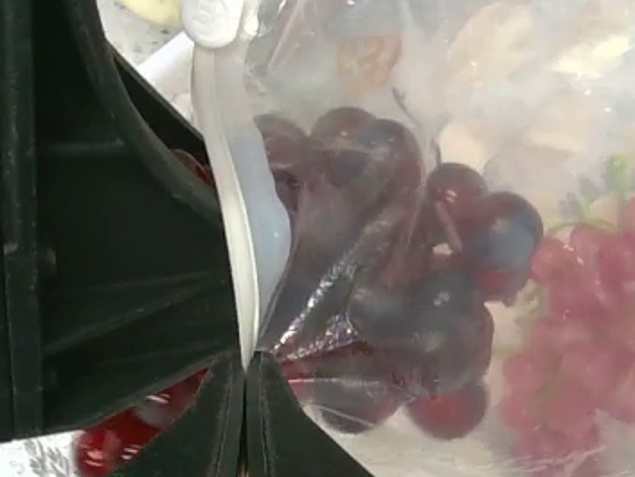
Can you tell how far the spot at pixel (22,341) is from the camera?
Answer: approx. 0.121 meters
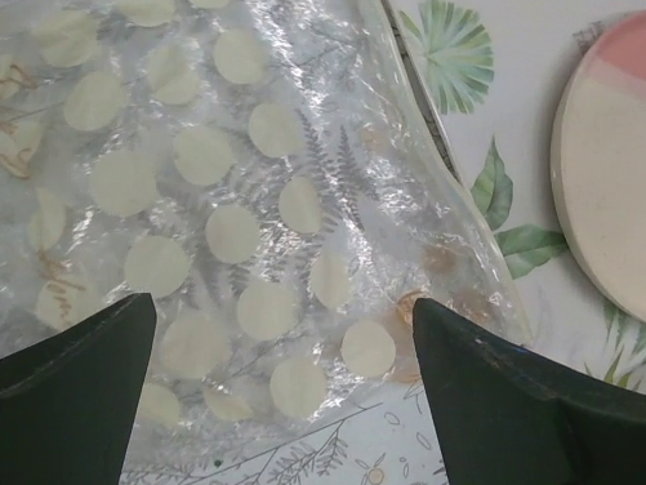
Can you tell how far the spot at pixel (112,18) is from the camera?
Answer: approx. 0.259 meters
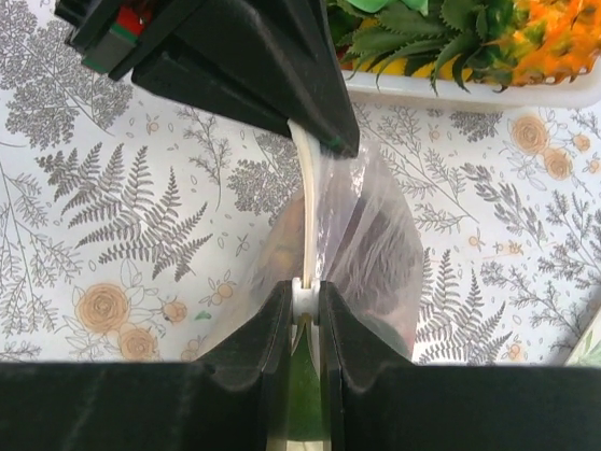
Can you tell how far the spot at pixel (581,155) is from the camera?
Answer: approx. 0.421 meters
